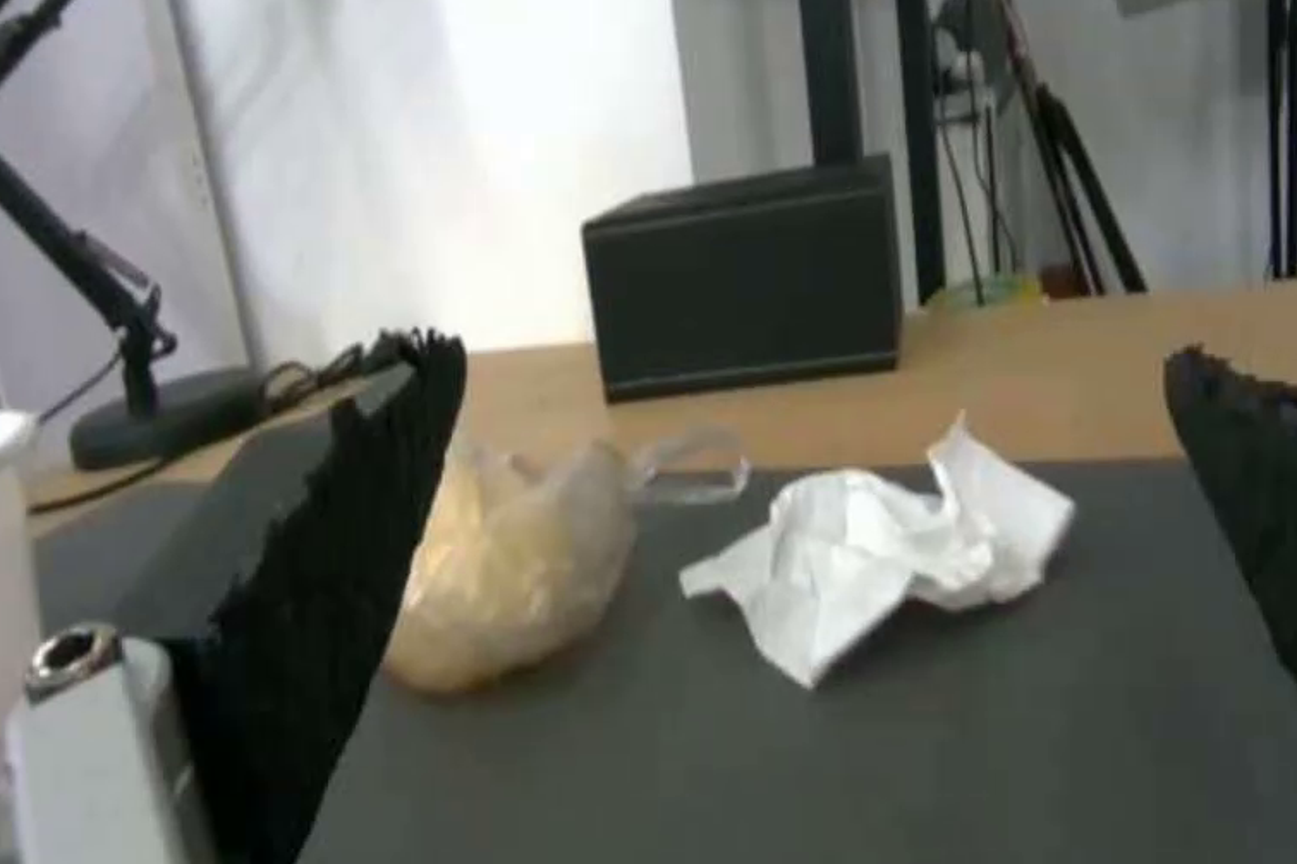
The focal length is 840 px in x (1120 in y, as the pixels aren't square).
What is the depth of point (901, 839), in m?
0.22
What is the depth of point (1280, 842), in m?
0.20
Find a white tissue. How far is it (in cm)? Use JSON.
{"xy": [852, 541], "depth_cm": 31.8}
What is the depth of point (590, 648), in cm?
31.6
